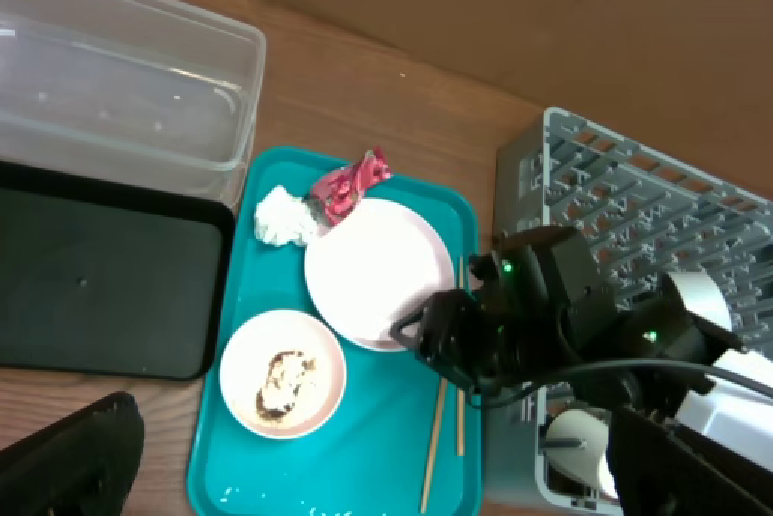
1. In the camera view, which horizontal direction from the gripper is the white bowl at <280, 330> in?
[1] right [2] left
[2] left
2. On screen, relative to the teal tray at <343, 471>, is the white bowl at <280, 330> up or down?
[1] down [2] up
[2] up
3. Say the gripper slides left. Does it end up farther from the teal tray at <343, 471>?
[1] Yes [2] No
[2] No
